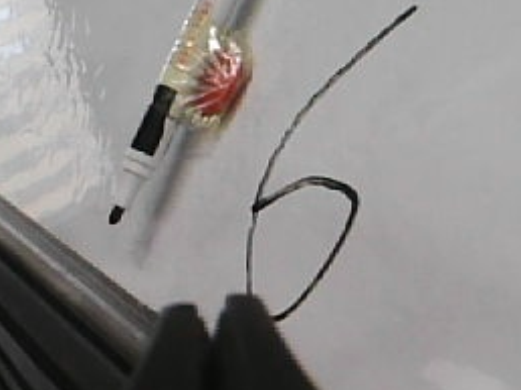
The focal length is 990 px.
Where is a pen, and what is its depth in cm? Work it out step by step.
Location: (206, 71)
Edges: (168, 60), (238, 92)
Size in the image = √((238 - 168)² + (92 - 60)²) = 77 px
Real size ≈ 3.1 cm
Depth = focal length · real size / size in the image = 990 · 3.1 / 77 = 39.9 cm
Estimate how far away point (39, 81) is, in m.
0.550
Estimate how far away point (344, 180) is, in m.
0.330
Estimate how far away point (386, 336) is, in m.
0.292
